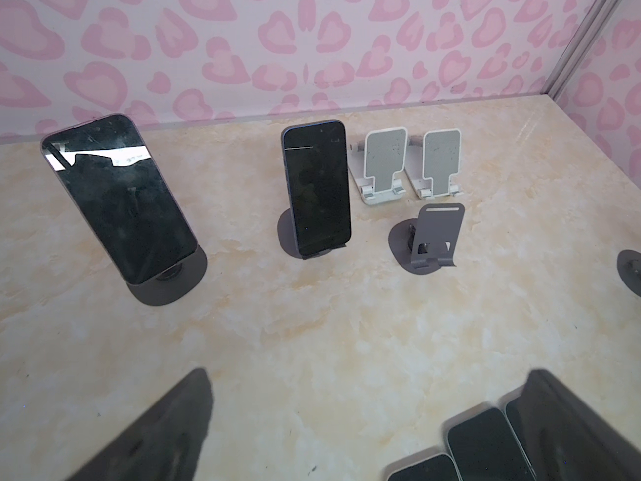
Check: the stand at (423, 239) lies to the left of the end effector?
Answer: no
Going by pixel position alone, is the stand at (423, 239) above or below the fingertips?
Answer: above
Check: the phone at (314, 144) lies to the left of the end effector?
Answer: yes
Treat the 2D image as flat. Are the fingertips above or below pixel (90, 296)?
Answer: below
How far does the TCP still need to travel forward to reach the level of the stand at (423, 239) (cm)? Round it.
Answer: 28 cm
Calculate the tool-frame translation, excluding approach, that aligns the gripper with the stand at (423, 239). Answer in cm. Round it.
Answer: right: 7 cm, down: 14 cm
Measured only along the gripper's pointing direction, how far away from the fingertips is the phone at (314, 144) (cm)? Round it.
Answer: 28 cm
